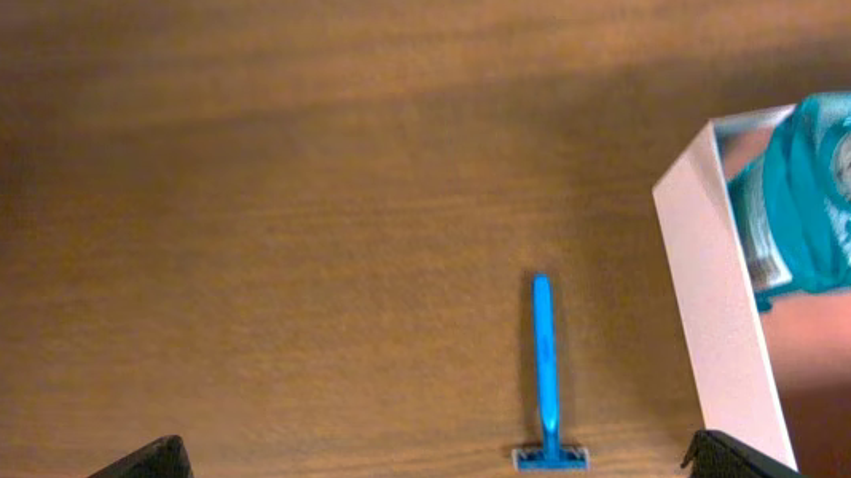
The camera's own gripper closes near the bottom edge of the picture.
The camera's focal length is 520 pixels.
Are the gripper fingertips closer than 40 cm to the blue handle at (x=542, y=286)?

Yes.

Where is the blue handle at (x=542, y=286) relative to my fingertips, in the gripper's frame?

5.9 cm right / 7.2 cm down / 21.2 cm forward.

